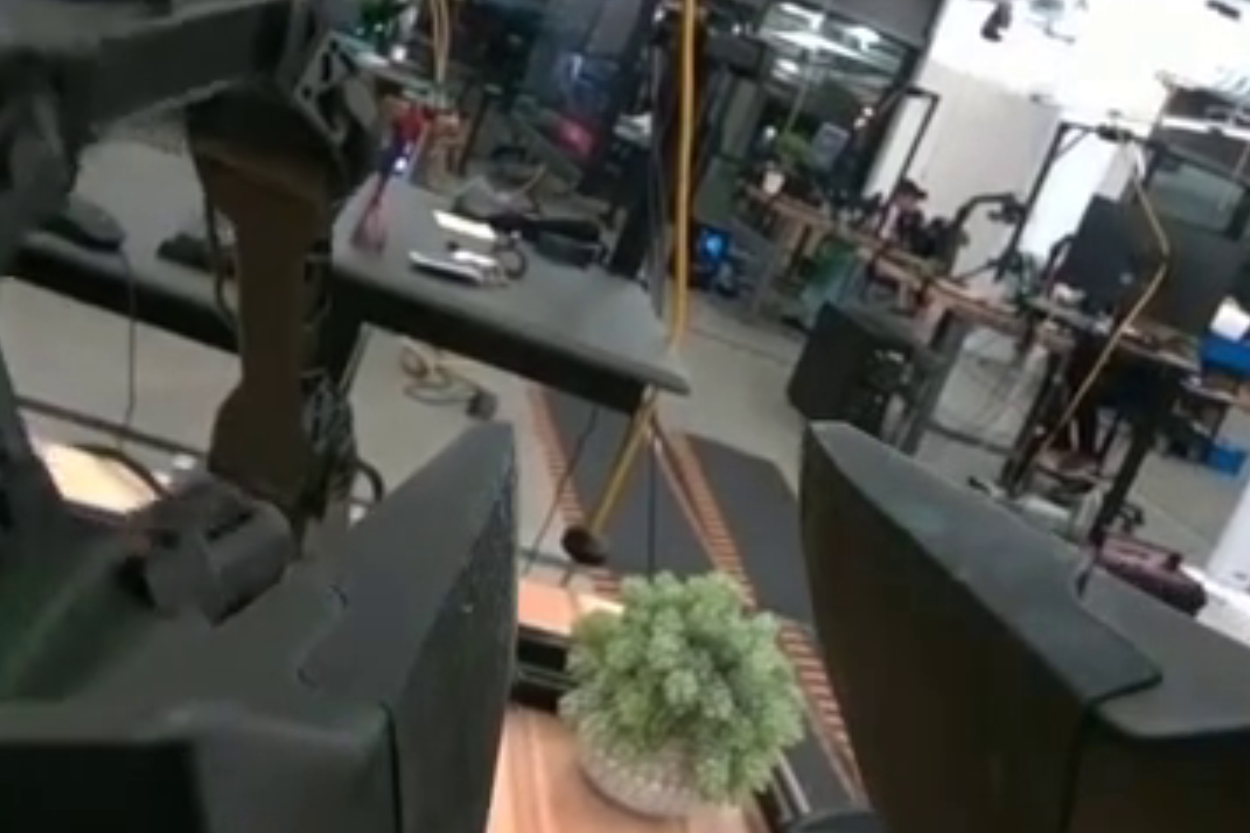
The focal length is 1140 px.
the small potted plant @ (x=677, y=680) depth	643 millimeters
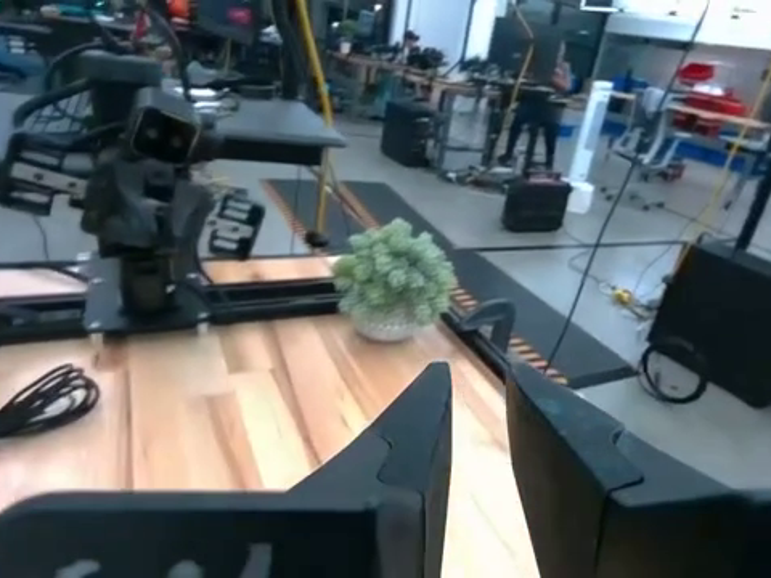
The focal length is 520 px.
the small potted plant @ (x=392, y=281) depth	581 millimeters
